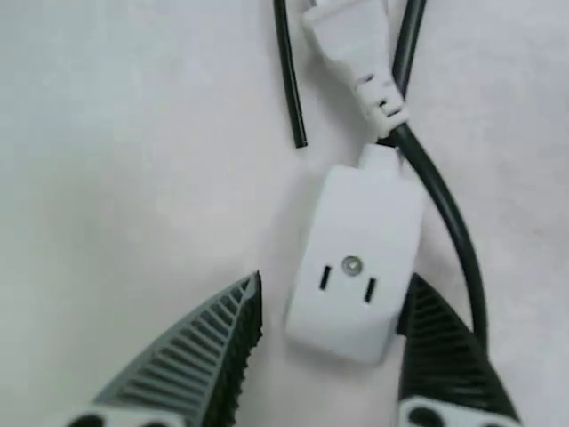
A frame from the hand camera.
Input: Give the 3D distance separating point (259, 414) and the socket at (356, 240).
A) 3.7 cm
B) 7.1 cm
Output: B)
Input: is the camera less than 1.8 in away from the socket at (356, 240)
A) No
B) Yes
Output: A)
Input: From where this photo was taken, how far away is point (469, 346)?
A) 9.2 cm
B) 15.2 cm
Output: A)
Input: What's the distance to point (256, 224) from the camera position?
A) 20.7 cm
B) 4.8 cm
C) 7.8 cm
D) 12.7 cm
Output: D)
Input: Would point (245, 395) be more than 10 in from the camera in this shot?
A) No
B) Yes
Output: A)
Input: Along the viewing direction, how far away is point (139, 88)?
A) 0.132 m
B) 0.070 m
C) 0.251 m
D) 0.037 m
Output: A)
